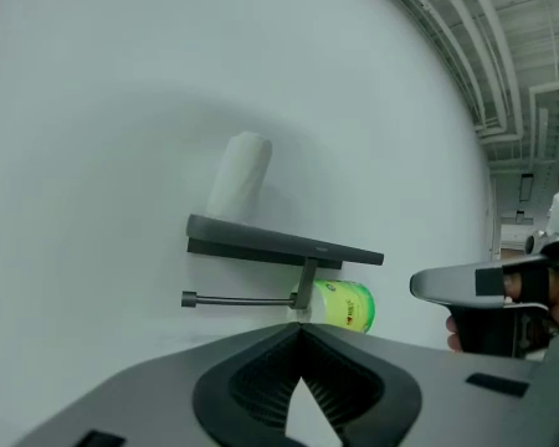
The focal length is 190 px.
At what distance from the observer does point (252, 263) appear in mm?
275

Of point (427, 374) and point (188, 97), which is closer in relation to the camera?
point (427, 374)

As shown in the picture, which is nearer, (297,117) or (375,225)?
(297,117)

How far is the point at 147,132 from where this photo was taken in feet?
0.691

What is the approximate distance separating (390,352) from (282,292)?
0.245 m

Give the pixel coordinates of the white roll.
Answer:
(237, 175)

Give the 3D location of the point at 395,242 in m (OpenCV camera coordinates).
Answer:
(0.299, 0.047, 0.428)

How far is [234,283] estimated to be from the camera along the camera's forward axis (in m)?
0.264

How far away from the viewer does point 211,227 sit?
0.530 ft

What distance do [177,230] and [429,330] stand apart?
3.104 feet

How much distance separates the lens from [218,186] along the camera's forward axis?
0.656ft

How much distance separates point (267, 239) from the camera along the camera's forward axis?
0.185 m

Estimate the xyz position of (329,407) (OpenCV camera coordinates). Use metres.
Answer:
(0.024, 0.098, 0.071)

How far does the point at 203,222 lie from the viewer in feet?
0.521

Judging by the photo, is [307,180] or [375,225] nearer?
[307,180]

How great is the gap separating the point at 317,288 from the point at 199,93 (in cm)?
31.4

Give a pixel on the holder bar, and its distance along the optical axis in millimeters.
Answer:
(237, 301), 195 millimeters

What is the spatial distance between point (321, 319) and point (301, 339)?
0.409ft

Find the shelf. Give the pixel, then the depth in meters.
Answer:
(283, 247), 0.193 meters

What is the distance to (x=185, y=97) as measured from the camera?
0.227 metres

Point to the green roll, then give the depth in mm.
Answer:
[342,306], 212 mm
